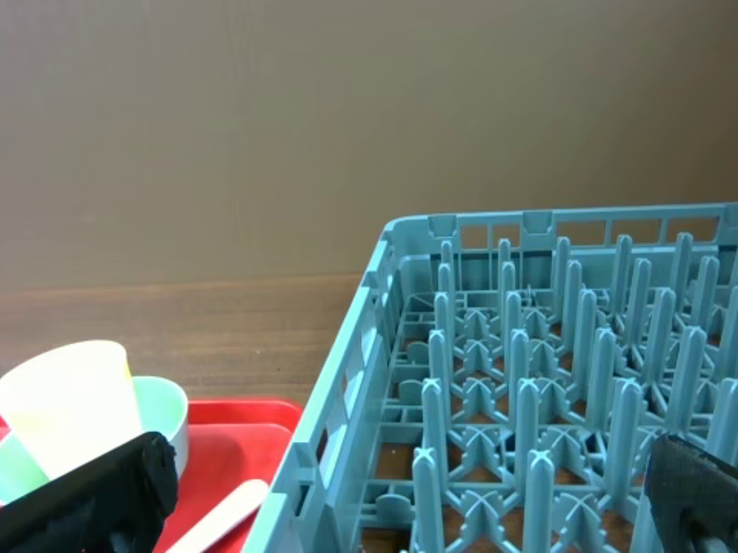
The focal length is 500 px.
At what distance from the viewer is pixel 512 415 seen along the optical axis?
1.105 ft

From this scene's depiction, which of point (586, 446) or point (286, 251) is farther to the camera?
point (286, 251)

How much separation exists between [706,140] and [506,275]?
0.296 m

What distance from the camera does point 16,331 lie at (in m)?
0.618

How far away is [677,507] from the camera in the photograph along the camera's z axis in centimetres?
8.1

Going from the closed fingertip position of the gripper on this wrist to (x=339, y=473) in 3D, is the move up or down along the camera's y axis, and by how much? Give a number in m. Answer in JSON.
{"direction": "down", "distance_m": 0.071}

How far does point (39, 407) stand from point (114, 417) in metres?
0.043

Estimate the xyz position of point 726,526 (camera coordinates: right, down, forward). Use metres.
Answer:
(0.052, 0.037, 0.068)

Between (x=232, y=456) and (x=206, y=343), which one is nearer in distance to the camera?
(x=232, y=456)

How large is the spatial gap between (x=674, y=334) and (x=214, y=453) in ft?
1.269

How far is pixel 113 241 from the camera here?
0.680m

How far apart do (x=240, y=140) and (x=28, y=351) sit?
32.7 cm

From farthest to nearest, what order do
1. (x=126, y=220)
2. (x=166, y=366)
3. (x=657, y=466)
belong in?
(x=126, y=220) > (x=166, y=366) > (x=657, y=466)

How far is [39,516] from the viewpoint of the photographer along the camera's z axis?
66mm

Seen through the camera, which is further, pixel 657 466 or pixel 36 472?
pixel 36 472

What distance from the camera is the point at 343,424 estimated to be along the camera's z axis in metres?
0.288

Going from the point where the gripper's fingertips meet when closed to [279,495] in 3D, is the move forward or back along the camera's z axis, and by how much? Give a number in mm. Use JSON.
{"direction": "forward", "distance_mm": 114}

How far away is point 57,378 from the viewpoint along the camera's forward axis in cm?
35.2

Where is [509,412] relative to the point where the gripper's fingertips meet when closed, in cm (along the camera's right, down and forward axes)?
(9.0, 6.0, 24.4)

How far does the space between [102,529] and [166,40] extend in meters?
0.598

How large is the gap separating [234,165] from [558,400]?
45.6 centimetres

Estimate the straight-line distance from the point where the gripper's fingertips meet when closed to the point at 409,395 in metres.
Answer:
0.287

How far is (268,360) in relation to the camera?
0.493 meters

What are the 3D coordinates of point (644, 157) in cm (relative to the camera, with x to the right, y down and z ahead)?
(31.6, -13.7, 54.4)

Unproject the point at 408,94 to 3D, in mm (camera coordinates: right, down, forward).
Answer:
(45, -203, 552)

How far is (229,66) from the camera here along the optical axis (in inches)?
22.29

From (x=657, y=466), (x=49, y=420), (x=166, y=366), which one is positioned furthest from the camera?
(x=166, y=366)
